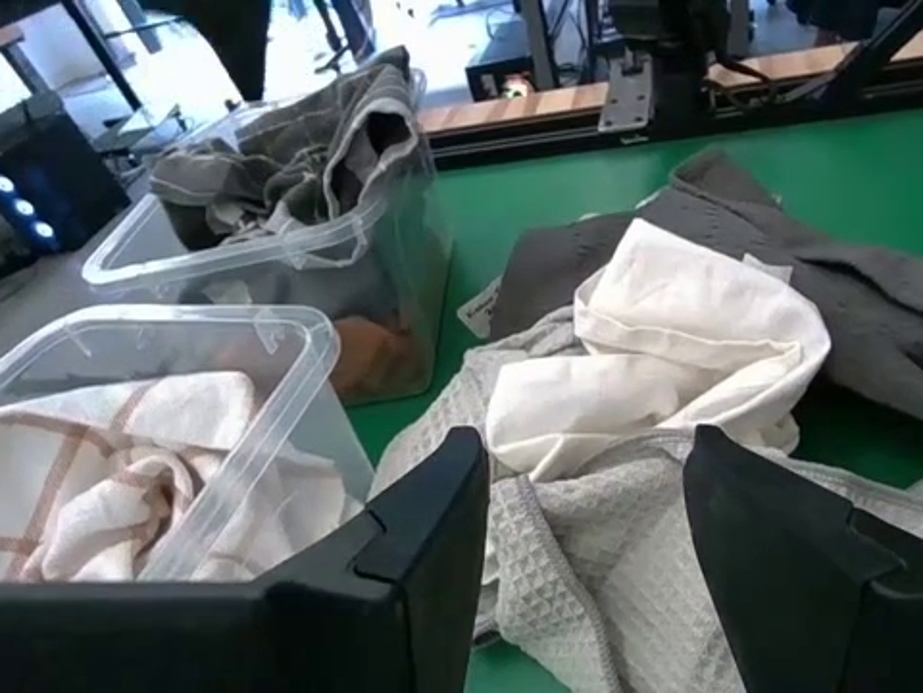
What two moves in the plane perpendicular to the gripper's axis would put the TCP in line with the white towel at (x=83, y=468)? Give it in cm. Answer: left: 21 cm; down: 9 cm
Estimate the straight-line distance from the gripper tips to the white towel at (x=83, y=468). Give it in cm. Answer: 27 cm
